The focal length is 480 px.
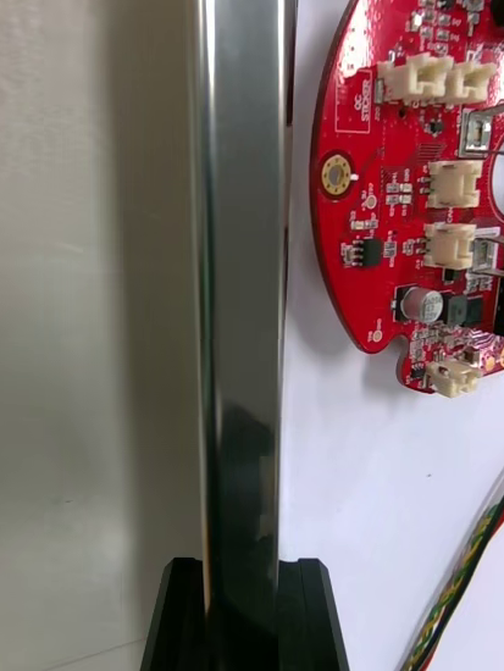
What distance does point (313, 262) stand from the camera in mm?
113

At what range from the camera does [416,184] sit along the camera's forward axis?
112 millimetres

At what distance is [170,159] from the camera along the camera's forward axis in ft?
0.307

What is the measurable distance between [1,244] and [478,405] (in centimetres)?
13.6

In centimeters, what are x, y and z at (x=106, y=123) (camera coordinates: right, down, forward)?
(-2.7, -3.9, 8.8)

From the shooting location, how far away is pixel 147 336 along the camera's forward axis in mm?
101

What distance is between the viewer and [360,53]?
99mm

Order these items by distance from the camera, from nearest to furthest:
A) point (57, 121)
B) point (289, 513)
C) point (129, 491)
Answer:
point (57, 121) < point (129, 491) < point (289, 513)

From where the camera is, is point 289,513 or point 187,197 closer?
point 187,197

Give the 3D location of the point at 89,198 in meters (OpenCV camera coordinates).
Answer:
(-0.031, -0.026, 0.090)

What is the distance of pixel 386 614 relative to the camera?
0.516 ft

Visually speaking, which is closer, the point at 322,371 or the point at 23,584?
the point at 23,584

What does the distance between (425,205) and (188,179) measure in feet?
0.186

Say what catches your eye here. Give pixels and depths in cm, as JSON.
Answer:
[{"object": "round red circuit board", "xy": [443, 170], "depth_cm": 11.2}]

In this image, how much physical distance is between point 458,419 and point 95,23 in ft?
0.446

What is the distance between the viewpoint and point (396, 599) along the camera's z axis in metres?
0.157

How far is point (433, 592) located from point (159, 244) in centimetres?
15.0

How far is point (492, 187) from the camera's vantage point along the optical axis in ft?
0.399
